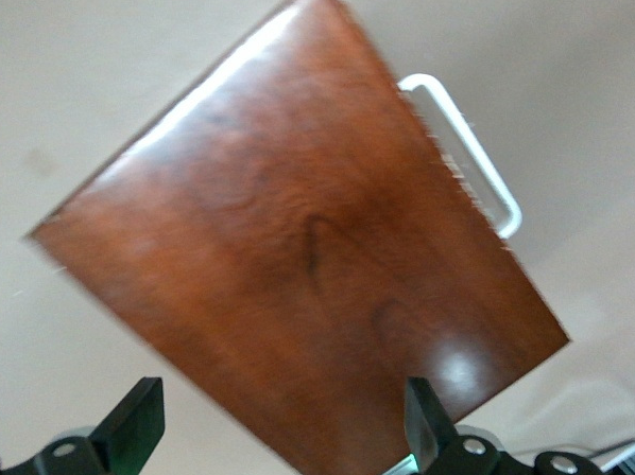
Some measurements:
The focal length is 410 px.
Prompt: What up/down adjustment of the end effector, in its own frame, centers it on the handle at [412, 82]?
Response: 16.5 cm up

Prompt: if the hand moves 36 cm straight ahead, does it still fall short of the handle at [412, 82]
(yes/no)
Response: No

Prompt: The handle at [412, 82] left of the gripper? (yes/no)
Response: No

